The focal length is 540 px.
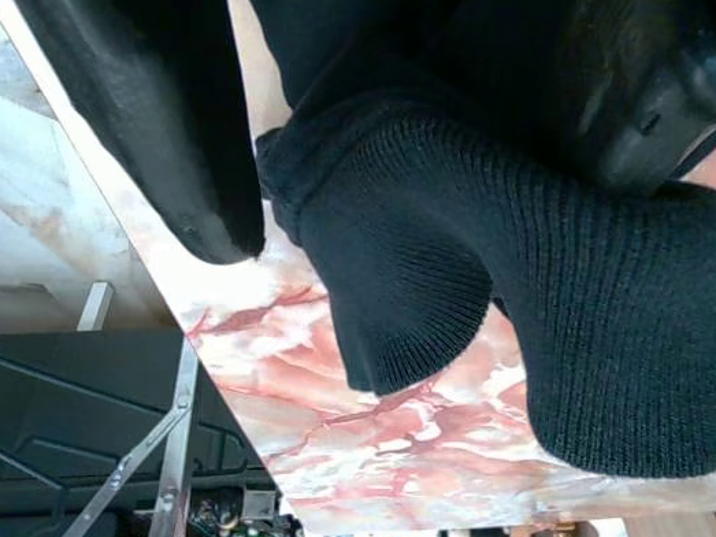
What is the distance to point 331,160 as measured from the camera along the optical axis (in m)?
0.099

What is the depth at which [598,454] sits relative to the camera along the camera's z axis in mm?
72

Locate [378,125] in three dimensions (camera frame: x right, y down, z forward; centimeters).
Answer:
(0.3, -2.2, 8.6)

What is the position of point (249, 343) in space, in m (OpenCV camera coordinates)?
(-0.060, 0.042, 0.305)

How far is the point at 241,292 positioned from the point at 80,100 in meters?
0.209

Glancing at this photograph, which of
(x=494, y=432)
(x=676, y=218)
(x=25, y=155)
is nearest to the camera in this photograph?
(x=676, y=218)

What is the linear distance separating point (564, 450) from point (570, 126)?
0.044 m

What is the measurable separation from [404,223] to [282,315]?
0.667 feet

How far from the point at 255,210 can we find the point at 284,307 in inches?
7.59

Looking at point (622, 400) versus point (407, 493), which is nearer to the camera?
point (622, 400)

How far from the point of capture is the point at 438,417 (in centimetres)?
39.6

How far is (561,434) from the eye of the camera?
0.073 metres

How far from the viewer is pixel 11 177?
116.6cm

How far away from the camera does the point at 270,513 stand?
1023 mm

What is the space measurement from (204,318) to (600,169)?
0.810ft

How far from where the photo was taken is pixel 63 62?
6.6 centimetres

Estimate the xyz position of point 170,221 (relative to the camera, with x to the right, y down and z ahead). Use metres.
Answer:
(-0.027, -0.007, 0.079)

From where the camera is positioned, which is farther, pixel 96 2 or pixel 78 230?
pixel 78 230

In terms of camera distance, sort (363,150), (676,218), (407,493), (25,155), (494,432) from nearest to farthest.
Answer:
(676,218)
(363,150)
(494,432)
(407,493)
(25,155)

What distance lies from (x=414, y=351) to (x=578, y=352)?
59mm

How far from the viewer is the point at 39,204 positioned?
122.9 cm

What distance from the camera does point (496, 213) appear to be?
0.069 m

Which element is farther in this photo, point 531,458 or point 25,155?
point 25,155
